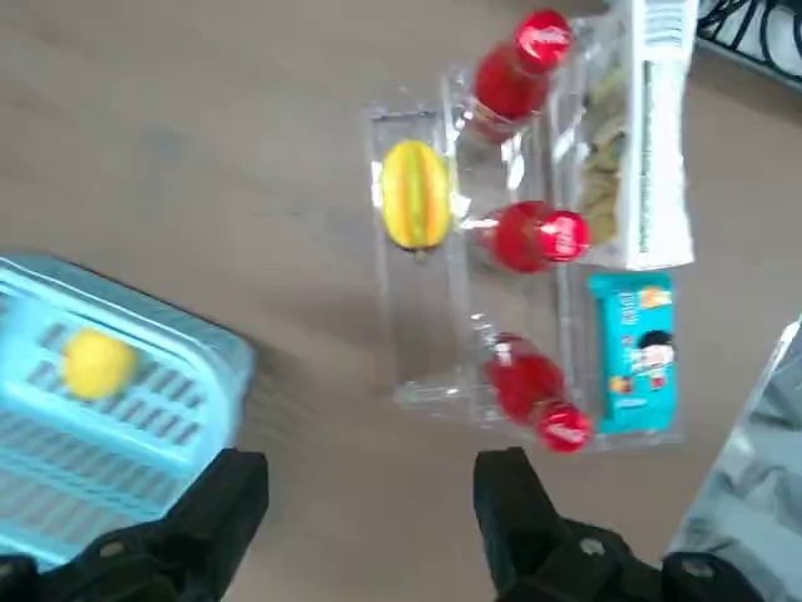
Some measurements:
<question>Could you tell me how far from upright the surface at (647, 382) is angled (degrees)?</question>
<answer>87 deg</answer>
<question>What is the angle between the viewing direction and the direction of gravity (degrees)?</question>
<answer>7 deg</answer>
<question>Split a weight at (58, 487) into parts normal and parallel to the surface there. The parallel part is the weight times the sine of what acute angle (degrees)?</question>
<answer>86 deg</answer>
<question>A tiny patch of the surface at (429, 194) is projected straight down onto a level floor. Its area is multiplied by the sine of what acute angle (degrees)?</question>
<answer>57 deg</answer>
